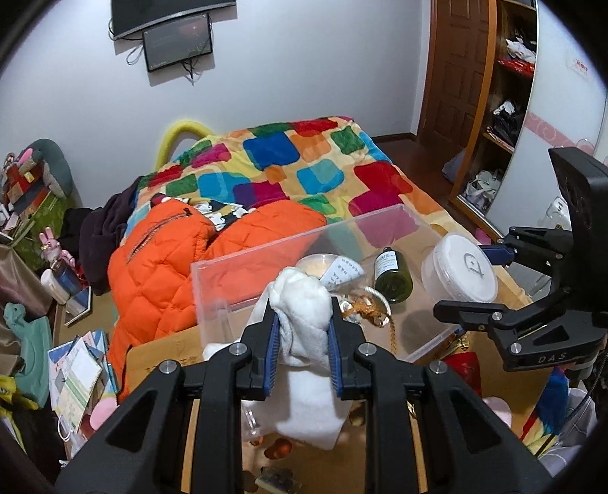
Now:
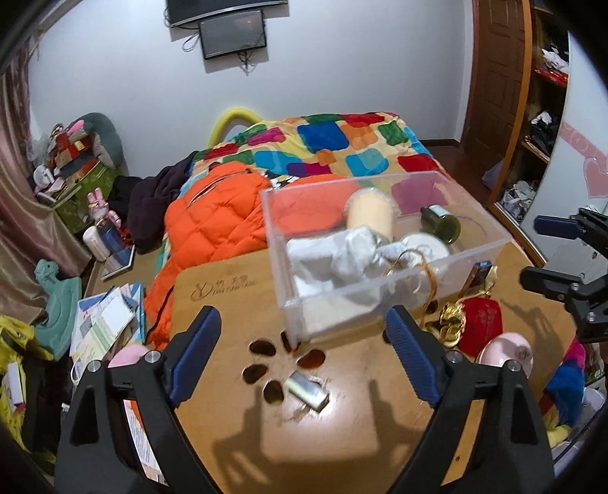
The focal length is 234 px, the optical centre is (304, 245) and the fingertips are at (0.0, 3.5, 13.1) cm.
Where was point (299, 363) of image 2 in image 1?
[265, 454]
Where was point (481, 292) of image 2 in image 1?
[458, 346]
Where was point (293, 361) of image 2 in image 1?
[260, 453]
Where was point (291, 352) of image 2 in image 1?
[257, 445]
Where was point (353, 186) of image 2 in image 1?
[294, 242]
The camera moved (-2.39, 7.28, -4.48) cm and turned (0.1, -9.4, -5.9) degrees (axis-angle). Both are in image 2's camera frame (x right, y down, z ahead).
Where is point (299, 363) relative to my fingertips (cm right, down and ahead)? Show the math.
Match in image 1: (265, 454)
Lens distortion: too large to triangulate
Estimated depth ≈ 19.0 cm
Right of the camera ≈ -0.5 cm
Down from the camera ≈ 10.6 cm
From the fingertips = (right, down, depth) - fingertips = (-0.5, 10.6, 19.0) - (0.0, 3.5, 13.1) = (-0.5, 7.1, 5.9) cm
If I closed now, would that point be between the fingertips? no
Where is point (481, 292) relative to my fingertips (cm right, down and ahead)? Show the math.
Match in image 1: (458, 346)
Lens distortion: too large to triangulate
Estimated depth ≈ 21.6 cm
Right of the camera ≈ 21.1 cm
Down from the camera ≈ 5.7 cm
From the fingertips = (right, down, depth) - fingertips = (21.1, 5.7, 21.6) - (0.0, 3.5, 13.1) = (21.1, 2.2, 8.5) cm
If I closed now, would that point be between the fingertips? no
